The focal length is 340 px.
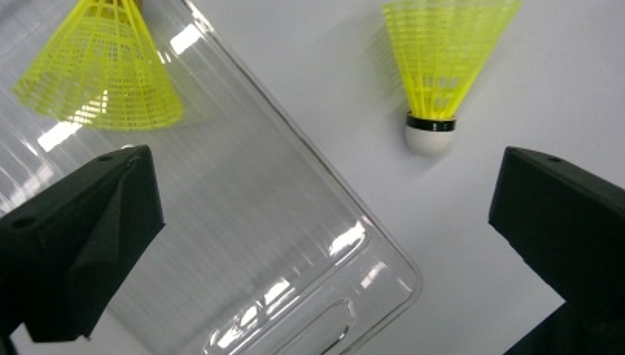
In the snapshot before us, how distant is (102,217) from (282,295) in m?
0.156

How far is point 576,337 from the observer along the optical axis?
0.742ft

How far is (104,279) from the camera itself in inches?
2.62

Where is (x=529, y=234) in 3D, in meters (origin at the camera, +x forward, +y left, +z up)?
(0.080, -0.052, -0.014)

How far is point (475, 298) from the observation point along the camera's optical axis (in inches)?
8.59

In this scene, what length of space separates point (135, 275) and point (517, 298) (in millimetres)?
242

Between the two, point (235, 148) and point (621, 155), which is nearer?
point (235, 148)

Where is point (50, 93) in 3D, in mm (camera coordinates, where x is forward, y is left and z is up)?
(151, 119, 38)

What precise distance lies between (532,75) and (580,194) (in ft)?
0.575

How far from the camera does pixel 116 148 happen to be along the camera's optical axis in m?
0.188

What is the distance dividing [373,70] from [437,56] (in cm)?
4.6

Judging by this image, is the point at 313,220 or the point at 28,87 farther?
the point at 313,220

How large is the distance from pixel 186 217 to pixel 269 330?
8.7cm

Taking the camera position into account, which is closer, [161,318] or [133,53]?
[133,53]

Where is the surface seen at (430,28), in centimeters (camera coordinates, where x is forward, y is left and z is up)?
(15.1, -5.3, 6.7)

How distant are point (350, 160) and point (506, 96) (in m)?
0.105

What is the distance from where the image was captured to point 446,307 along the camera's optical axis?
0.217m

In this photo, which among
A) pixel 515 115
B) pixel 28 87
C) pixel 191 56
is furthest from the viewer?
pixel 515 115

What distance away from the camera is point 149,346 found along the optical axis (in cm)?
20.1

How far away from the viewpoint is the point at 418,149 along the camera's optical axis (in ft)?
0.614

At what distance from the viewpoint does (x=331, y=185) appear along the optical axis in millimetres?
202

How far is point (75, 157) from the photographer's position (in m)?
0.187

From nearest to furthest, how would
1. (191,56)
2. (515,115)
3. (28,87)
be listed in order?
(28,87)
(191,56)
(515,115)
